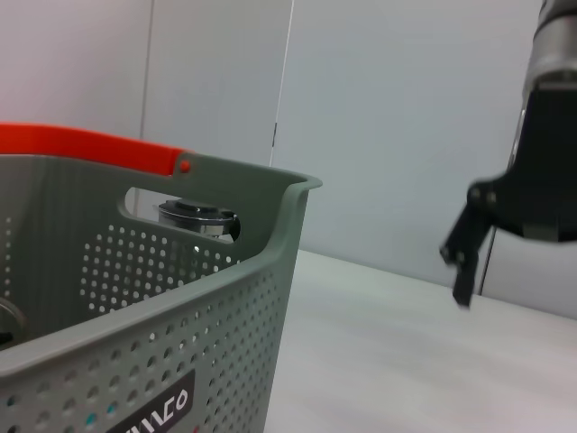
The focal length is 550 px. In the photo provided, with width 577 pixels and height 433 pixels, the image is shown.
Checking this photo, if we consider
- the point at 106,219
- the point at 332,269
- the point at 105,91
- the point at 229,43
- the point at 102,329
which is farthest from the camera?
the point at 332,269

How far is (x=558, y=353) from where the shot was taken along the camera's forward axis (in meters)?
0.637

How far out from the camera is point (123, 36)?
556 mm

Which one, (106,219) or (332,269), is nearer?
(106,219)

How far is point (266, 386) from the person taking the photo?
0.357m

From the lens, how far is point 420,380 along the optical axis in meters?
0.521

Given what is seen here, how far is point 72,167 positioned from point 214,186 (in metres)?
0.126

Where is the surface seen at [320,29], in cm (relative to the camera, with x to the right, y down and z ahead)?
(6.0, -30.2, 87.5)

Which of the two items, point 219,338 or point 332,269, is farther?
point 332,269

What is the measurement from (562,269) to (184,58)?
22.99 inches

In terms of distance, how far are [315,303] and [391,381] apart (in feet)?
0.629

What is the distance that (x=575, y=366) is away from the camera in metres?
0.606

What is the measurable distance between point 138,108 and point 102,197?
17.8 centimetres

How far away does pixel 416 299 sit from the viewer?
754mm

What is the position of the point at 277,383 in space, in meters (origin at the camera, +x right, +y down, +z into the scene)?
(-0.005, 0.142, 0.475)

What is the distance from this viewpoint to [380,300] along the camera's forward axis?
729 mm

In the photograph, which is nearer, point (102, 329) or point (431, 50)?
point (102, 329)

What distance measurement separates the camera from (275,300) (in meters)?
0.337

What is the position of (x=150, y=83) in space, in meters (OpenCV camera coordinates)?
(-0.145, -0.149, 0.605)

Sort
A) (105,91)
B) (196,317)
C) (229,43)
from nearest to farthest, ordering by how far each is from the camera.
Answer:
1. (196,317)
2. (105,91)
3. (229,43)

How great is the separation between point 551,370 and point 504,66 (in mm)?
415

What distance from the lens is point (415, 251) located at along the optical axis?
864 mm

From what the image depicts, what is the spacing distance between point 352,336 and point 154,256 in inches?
10.18
